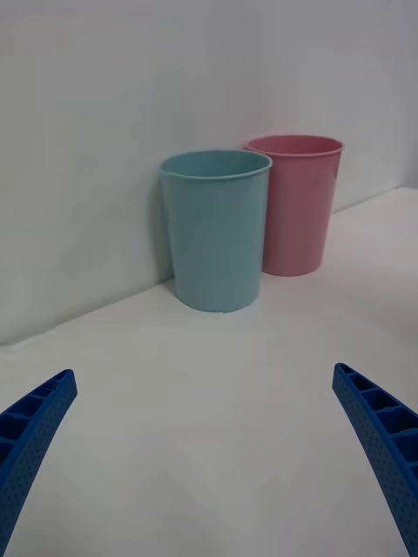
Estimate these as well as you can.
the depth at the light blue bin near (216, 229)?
Roughly 48.3 cm.

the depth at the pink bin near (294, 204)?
Roughly 56.8 cm.

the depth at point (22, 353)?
Roughly 50.0 cm.

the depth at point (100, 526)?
Roughly 30.7 cm.

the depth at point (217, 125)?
Roughly 57.4 cm.

